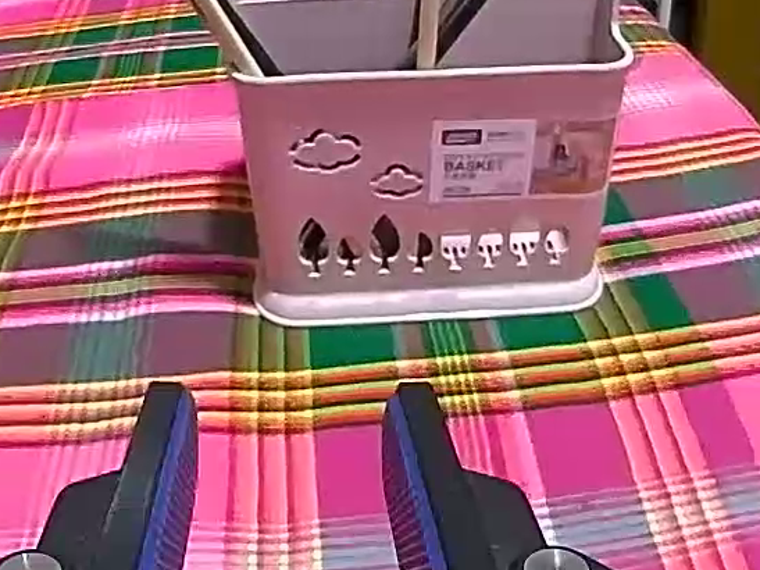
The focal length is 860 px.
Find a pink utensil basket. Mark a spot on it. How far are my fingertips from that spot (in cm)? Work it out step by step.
Where the fingertips would meet: pixel (291, 435), depth ~ 12.9 cm
Pink utensil basket: pixel (453, 189), depth ~ 31.8 cm
Forward = object depth - fingertip depth = 31.8 - 12.9 = 18.9 cm
Right of the fingertips ~ 6.2 cm
Down from the fingertips ~ -4.0 cm
Distance = sqrt(forward**2 + right**2 + down**2) = sqrt(18.9**2 + 6.2**2 + (-4.0)**2) = 20.3 cm
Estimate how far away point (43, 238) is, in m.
0.413
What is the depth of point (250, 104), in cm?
30.3
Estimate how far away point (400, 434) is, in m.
0.109
